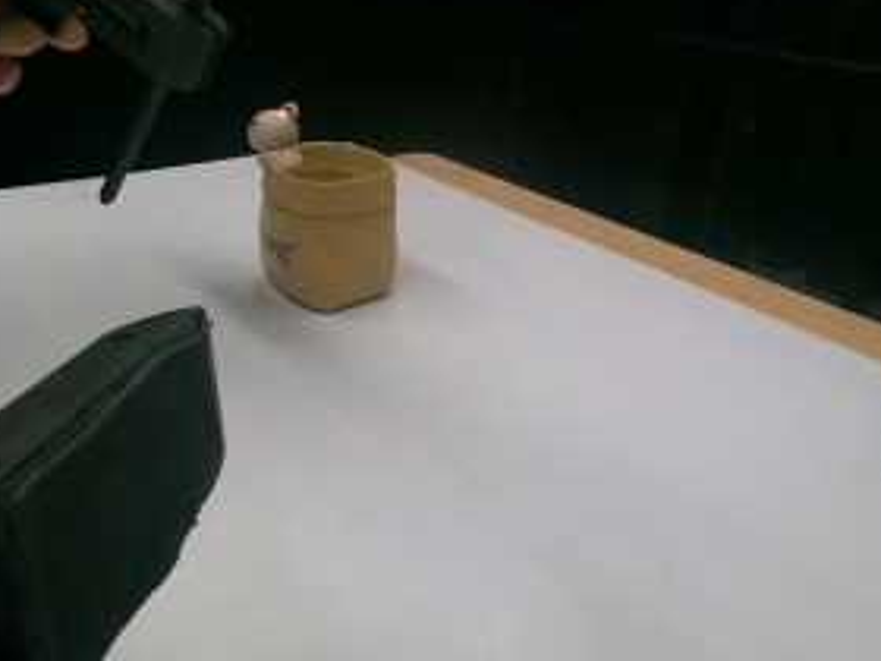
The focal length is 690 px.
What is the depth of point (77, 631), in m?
0.060
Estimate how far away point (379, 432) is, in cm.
29.5
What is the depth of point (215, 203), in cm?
52.6
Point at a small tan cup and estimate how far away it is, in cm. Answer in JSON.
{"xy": [325, 215], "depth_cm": 36.1}
